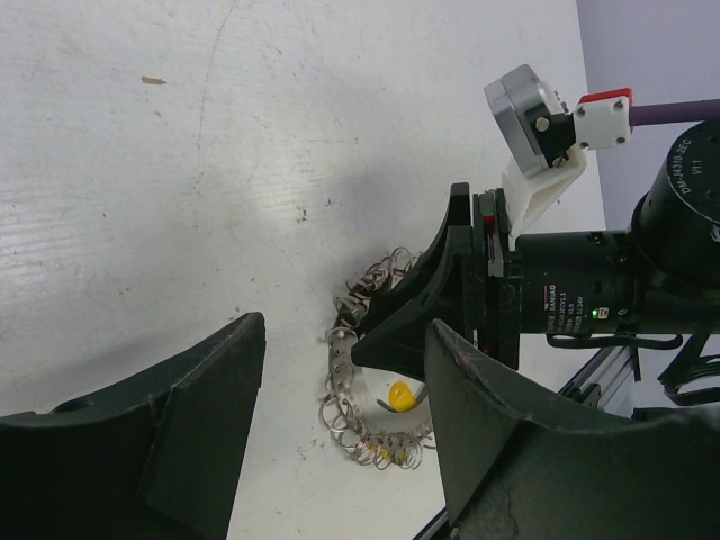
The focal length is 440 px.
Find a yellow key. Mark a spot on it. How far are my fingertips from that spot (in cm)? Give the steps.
Where the fingertips would meet: pixel (342, 326), depth ≈ 14.9 cm
Yellow key: pixel (401, 399), depth ≈ 34.5 cm
Forward = object depth − fingertip depth = 34.5 − 14.9 = 19.6 cm
Right of the fingertips ≈ 3.9 cm
Down from the fingertips ≈ 8.0 cm
Straight-line distance = √(forward² + right² + down²) = √(19.6² + 3.9² + 8.0²) = 21.5 cm
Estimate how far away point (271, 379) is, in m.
0.27
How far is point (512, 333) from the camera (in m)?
0.23
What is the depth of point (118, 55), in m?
0.22
